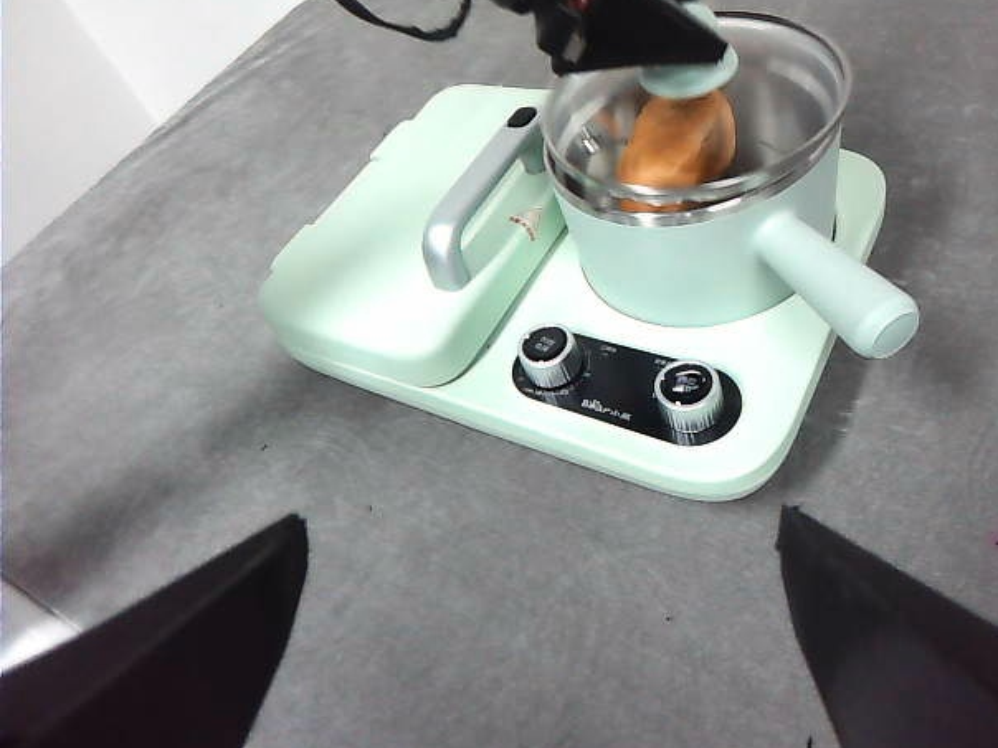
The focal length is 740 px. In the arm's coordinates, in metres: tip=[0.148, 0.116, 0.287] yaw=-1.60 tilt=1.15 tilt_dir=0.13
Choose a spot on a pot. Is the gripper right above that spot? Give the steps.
Pot: at (696, 251)
Going straight down, the gripper lands: below the picture
Error right in the picture ~ 0.030 m
Error up in the picture ~ 0.234 m
Picture right, in the arm's axes = (cos(yaw), sin(yaw)) = (cos(-1.60), sin(-1.60)) = (-0.029, -1.000)
Picture up, in the arm's axes = (-sin(yaw), cos(yaw)) = (1.000, -0.029)
Move = error right * picture right + error up * picture up = 0.030 * (-0.029, -1.000) + 0.234 * (1.000, -0.029) = (0.233, -0.037) m
Goal = tip + move = (0.148, 0.116) + (0.233, -0.037) = (0.381, 0.079) m
Distance to move = sqrt(0.233**2 + (-0.037)**2) = 0.236 m
Lined up (within 0.02 m)? 0.236 >= 0.02, so no
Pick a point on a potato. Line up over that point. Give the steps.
Potato: at (674, 142)
Going straight down, the gripper lands: below the picture
Error right in the picture ~ 0.031 m
Error up in the picture ~ 0.298 m
Picture right, in the arm's axes = (cos(yaw), sin(yaw)) = (cos(-1.60), sin(-1.60)) = (-0.029, -1.000)
Picture up, in the arm's axes = (-sin(yaw), cos(yaw)) = (1.000, -0.029)
Move = error right * picture right + error up * picture up = 0.031 * (-0.029, -1.000) + 0.298 * (1.000, -0.029) = (0.297, -0.040) m
Goal = tip + move = (0.148, 0.116) + (0.297, -0.040) = (0.445, 0.076) m
Distance to move = sqrt(0.297**2 + (-0.040)**2) = 0.300 m
Lined up before moving (within 0.02 m)? 0.300 >= 0.02, so no
